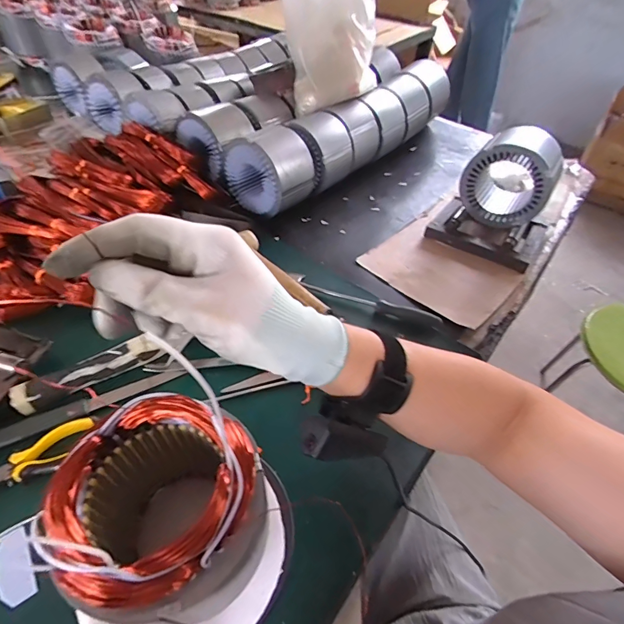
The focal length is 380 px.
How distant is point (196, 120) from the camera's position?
2.569 ft

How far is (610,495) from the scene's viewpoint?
0.25 metres

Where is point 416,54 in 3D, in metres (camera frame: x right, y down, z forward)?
(0.537, -1.322, 1.978)

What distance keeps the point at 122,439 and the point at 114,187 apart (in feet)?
1.80

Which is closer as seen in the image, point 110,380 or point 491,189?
point 110,380

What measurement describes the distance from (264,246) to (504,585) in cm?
116.6

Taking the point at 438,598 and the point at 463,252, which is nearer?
the point at 438,598

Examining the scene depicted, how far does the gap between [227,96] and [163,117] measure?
230 mm

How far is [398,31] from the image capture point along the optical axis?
1665 mm

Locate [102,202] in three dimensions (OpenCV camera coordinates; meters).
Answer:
(-0.354, -0.185, 0.652)

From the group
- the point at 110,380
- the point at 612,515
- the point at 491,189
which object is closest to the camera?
the point at 612,515

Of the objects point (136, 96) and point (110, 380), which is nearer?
point (110, 380)

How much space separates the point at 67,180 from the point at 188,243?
2.066 ft

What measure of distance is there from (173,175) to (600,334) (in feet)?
3.79

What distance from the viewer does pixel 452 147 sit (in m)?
1.20

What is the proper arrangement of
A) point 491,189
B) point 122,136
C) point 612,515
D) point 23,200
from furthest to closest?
1. point 491,189
2. point 122,136
3. point 23,200
4. point 612,515

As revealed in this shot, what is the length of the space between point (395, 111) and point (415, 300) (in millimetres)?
604

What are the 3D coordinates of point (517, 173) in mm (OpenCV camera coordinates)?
(523, -352, 980)

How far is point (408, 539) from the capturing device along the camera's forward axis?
58.0 centimetres

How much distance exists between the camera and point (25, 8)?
1.18 meters

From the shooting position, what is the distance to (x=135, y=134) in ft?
2.52

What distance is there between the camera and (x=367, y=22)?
2.957 ft

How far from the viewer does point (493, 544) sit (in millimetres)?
1106
